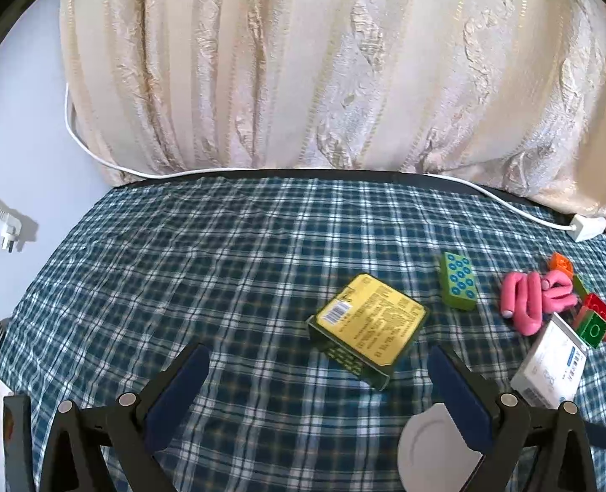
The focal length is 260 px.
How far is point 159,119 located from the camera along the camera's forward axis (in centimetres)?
34.1

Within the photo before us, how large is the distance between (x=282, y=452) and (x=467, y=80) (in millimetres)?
474

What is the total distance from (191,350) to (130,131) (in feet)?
1.40

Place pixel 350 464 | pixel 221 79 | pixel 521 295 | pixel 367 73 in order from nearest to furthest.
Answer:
pixel 350 464
pixel 521 295
pixel 367 73
pixel 221 79

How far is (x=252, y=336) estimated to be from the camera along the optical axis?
0.19m

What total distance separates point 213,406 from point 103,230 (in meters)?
0.34

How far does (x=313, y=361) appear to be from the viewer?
17.5 cm

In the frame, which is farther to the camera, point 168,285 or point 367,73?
point 367,73

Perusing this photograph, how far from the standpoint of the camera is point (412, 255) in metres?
0.26

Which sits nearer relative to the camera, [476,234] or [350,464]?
[350,464]

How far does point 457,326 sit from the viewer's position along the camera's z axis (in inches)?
7.30

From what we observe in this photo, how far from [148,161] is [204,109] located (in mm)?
158

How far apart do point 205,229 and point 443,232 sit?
29.1cm

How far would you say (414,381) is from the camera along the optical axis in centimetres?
15.4

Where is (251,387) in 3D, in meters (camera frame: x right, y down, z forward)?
(-0.037, 0.098, 0.160)

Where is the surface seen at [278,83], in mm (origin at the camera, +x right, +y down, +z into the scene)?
(-38, -233, 317)

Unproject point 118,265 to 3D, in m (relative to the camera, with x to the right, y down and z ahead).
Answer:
(-0.229, 0.019, 0.262)

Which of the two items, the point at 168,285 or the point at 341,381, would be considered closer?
the point at 341,381

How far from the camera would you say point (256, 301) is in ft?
0.72

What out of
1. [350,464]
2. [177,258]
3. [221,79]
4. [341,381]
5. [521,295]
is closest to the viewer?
[350,464]

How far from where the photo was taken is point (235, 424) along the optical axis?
13.8 cm

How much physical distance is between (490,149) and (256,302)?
1.303ft

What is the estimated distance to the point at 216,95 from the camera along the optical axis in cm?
34.5
